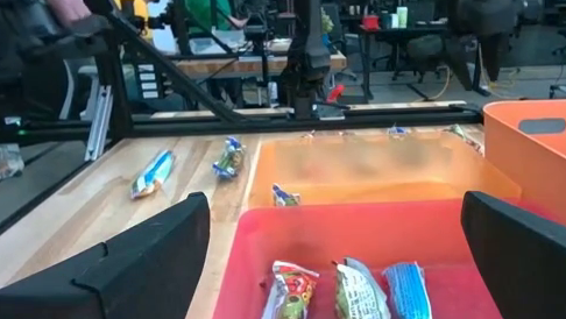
Q: In this picture, how far from the camera is pixel (29,252)? Measure in millimetres. Return JSON.
A: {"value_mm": 424}
Q: In this picture, how far from the camera is pixel (528,105)? Measure in millimetres. Return JSON.
A: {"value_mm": 418}
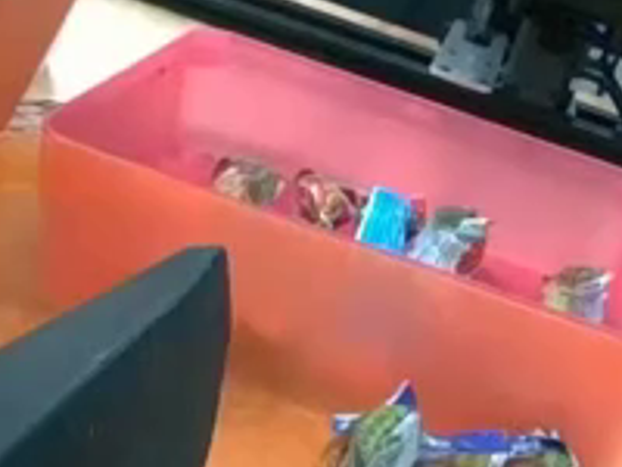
Q: In this picture, how far from the camera is pixel (104,20)? Measure in millimetres. Return JSON.
A: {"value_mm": 714}
Q: In this picture, how far from the camera is pixel (20,38)? Measure in millimetres. Return JSON.
A: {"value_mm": 354}
